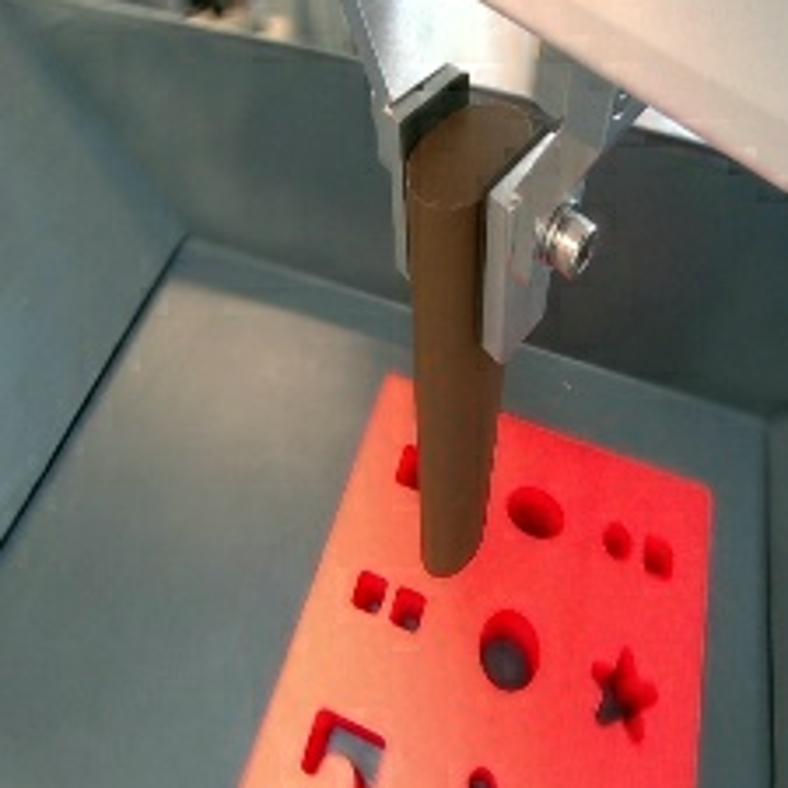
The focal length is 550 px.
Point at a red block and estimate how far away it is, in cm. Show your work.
Pixel: (544, 695)
Edges: (305, 604), (700, 739)
Size in pixels = √((700 − 305)² + (739 − 604)²) = 417 px
True size ≈ 23.1 cm
Distance = focal length × true size / size in pixels = 550 × 23.1 / 417 = 30.5 cm
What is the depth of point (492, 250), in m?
0.120
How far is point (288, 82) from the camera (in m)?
0.404
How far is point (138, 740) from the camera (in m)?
0.344
